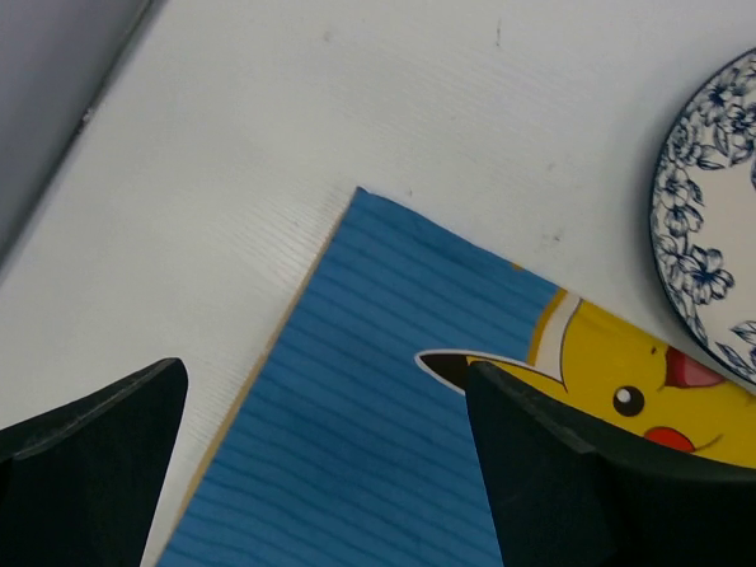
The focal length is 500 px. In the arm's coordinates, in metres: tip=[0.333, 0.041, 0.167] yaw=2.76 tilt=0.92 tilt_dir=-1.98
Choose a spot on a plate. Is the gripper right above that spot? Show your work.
Plate: at (703, 184)
Spot straight below the gripper: (326, 350)
Offset right in the image ≈ 0.228 m
Offset up in the image ≈ 0.101 m
Image right, in the arm's axes = (cos(yaw), sin(yaw)) = (cos(2.76), sin(2.76)) = (-0.928, 0.372)
Image up, in the arm's axes = (-sin(yaw), cos(yaw)) = (-0.372, -0.928)
Move = offset right * image right + offset up * image up = 0.228 * (-0.928, 0.372) + 0.101 * (-0.372, -0.928) = (-0.249, -0.009) m
New position = tip + move = (0.333, 0.041) + (-0.249, -0.009) = (0.084, 0.032) m
Length of the move = sqrt((-0.249)^2 + (-0.009)^2) = 0.249 m
Lined up (within 0.02 m)? 0.249 >= 0.02, so no
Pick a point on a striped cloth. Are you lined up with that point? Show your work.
Striped cloth: at (339, 498)
Spot straight below the gripper: (326, 350)
Offset right in the image ≈ 0.008 m
Offset up in the image ≈ -0.089 m
Image right, in the arm's axes = (cos(yaw), sin(yaw)) = (cos(2.76), sin(2.76)) = (-0.928, 0.372)
Image up, in the arm's axes = (-sin(yaw), cos(yaw)) = (-0.372, -0.928)
Move = offset right * image right + offset up * image up = 0.008 * (-0.928, 0.372) + (-0.089) * (-0.372, -0.928) = (0.026, 0.086) m
New position = tip + move = (0.333, 0.041) + (0.026, 0.086) = (0.359, 0.127) m
Length of the move = sqrt(0.026^2 + 0.086^2) = 0.090 m
Lined up (within 0.02 m)? 0.090 >= 0.02, so no
